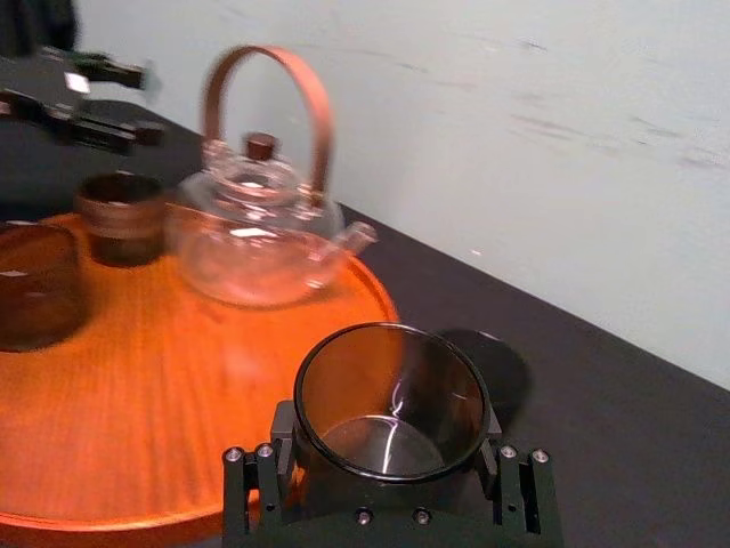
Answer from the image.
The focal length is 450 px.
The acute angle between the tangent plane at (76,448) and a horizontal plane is 1 degree.
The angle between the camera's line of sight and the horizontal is 31 degrees.
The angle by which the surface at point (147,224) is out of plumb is 1 degree.
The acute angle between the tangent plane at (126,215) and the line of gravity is 3 degrees.
